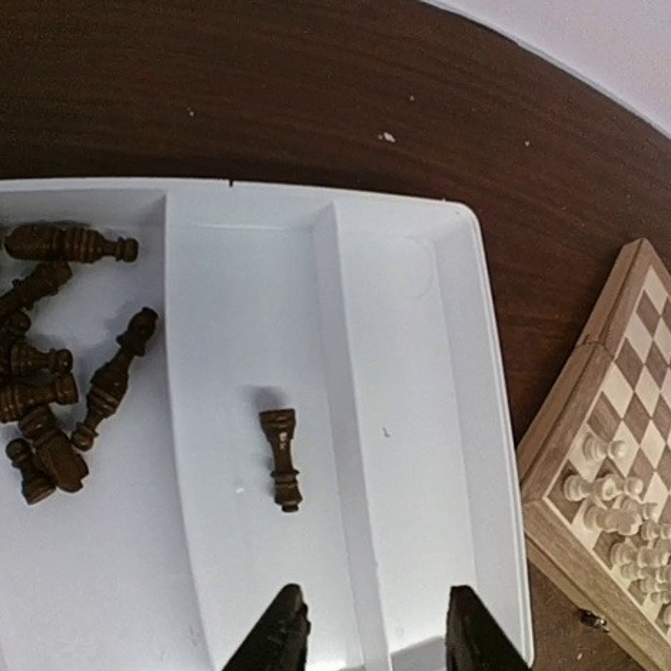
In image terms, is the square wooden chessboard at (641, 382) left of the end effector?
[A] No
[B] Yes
[A]
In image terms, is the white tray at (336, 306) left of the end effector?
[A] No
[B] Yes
[B]
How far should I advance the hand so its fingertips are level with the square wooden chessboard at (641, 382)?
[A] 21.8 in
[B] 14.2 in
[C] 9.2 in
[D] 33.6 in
[C]
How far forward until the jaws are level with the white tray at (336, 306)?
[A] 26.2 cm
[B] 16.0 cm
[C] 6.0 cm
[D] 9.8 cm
[B]
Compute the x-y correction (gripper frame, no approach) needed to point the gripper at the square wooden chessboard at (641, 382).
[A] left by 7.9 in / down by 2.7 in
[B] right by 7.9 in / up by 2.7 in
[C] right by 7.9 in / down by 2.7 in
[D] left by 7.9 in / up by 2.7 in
[C]
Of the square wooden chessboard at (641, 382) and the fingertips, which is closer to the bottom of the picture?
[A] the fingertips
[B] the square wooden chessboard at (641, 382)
[A]
